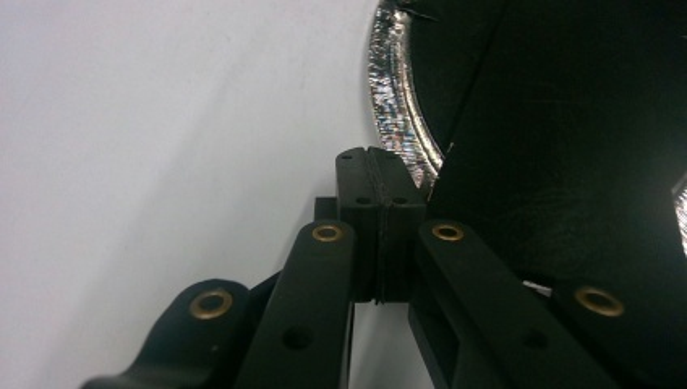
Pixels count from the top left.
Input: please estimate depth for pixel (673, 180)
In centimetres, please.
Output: That's 9.9 centimetres.
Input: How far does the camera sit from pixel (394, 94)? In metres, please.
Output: I'd estimate 0.112 metres.
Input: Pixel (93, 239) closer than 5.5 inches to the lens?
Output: Yep
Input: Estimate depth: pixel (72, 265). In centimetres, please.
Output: The depth is 10.7 centimetres.
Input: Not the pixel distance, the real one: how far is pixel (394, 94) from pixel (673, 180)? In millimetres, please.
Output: That's roughly 83 millimetres.
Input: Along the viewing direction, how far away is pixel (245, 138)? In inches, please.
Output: I'd estimate 4.8 inches.
